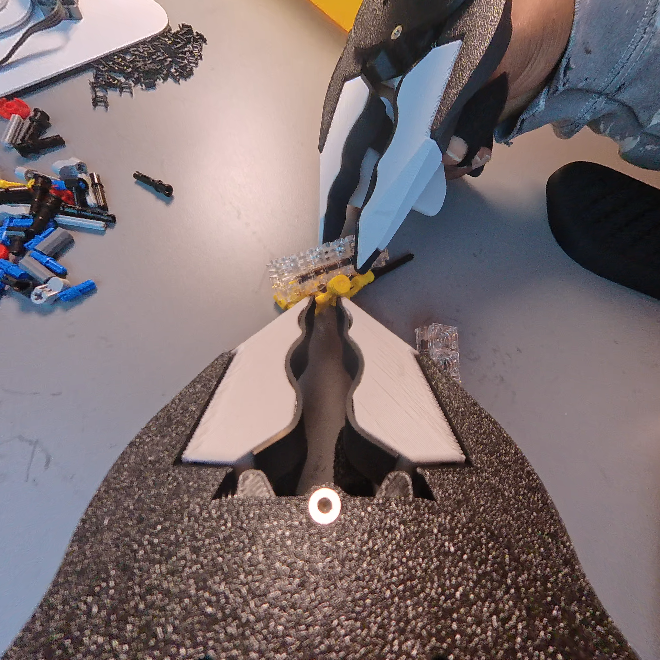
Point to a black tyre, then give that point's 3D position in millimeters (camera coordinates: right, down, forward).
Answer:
[607, 221], at (242, -95, 242)

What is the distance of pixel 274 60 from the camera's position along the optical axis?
0.24 m

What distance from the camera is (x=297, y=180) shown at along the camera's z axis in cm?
20.6

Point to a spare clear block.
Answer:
[439,348]

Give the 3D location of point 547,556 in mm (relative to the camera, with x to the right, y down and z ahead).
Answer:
(38, 40, 49)

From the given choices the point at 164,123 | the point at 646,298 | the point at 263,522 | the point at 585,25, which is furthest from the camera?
the point at 646,298

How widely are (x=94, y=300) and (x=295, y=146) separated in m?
0.18

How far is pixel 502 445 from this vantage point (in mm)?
68

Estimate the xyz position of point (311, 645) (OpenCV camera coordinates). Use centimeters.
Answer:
(-0.2, 4.3, 3.8)

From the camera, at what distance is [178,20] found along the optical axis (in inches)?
9.24

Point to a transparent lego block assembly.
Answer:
(307, 269)

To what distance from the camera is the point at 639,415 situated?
201 millimetres

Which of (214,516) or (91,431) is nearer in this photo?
(214,516)

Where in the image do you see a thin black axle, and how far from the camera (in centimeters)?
(396, 262), 19.5 centimeters

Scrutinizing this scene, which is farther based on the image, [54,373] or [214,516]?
[54,373]

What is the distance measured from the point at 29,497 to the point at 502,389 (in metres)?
0.25

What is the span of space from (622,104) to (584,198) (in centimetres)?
8.8

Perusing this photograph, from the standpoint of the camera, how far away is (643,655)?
0.15 m

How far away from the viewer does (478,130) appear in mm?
134

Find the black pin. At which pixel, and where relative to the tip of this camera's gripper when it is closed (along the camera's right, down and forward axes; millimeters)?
[153,184], offset (-109, -76, 18)

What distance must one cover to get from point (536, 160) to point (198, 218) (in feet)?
1.08

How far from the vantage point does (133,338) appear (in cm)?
14.5
